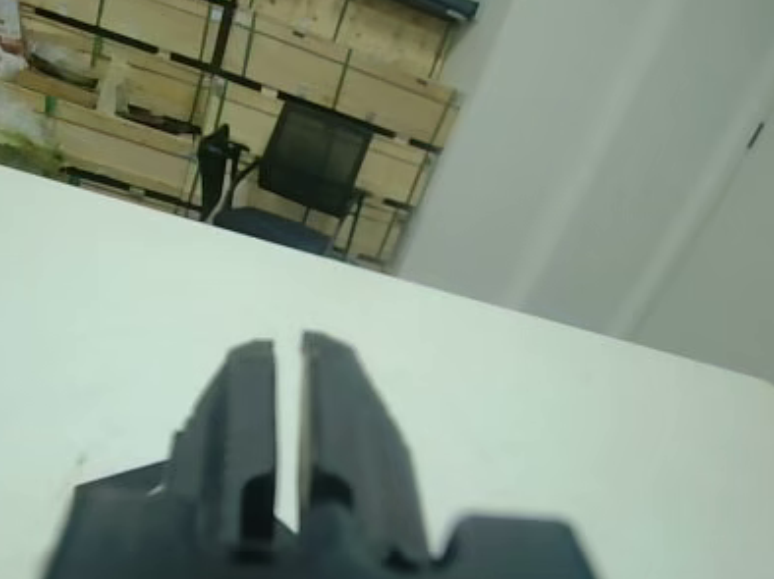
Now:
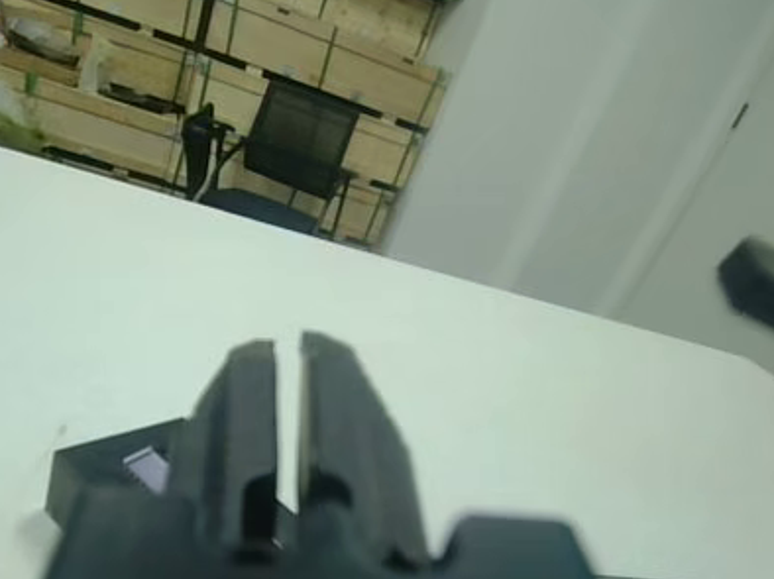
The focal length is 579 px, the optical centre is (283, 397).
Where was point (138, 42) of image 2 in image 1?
[156, 64]
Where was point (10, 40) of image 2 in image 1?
[31, 63]
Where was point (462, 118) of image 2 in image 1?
[475, 138]
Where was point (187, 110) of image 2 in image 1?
[203, 131]
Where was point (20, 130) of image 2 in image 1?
[39, 151]
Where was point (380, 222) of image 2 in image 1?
[393, 240]
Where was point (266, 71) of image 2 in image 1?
[280, 92]
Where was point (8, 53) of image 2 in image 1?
[29, 76]
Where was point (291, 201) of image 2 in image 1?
[305, 219]
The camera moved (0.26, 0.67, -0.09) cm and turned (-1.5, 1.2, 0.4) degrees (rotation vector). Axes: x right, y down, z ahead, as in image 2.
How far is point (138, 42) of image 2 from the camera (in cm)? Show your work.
Same point in image 1: (156, 64)
Lens distortion: small
Without the rotation = (156, 64) rotated by (1.5, -1.2, -0.4) degrees = (139, 43)
Shift in x = 139 - 138 = 1 px, too small to triangulate
Estimated depth ≈ 261.1 cm
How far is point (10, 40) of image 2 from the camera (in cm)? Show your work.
Same point in image 1: (31, 63)
Lens distortion: small
Without the rotation = (31, 63) rotated by (1.5, -1.2, -0.4) degrees = (10, 41)
Shift in y = 41 - 40 = 1 px, too small to triangulate
Estimated depth ≈ 249.4 cm
